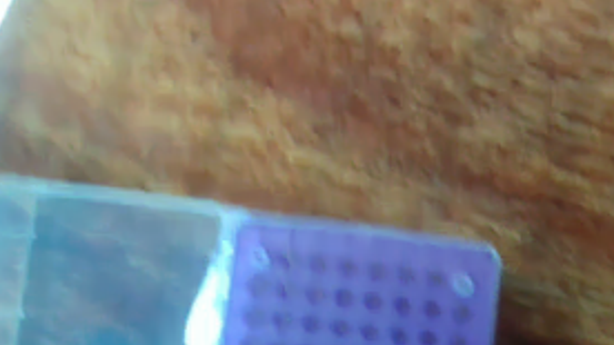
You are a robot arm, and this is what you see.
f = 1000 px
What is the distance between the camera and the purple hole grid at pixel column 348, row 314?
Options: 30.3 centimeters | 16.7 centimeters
30.3 centimeters
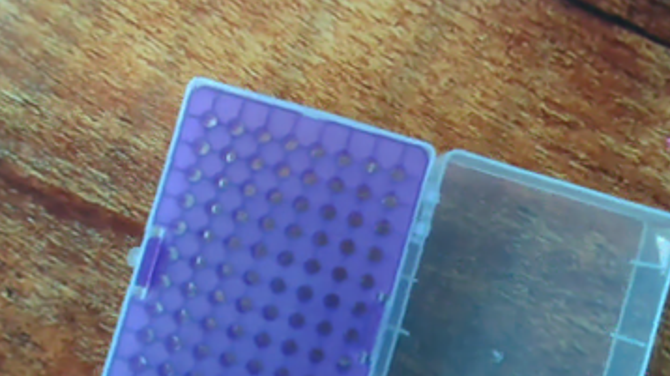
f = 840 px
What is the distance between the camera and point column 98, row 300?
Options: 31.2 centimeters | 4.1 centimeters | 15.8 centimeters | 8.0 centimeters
31.2 centimeters
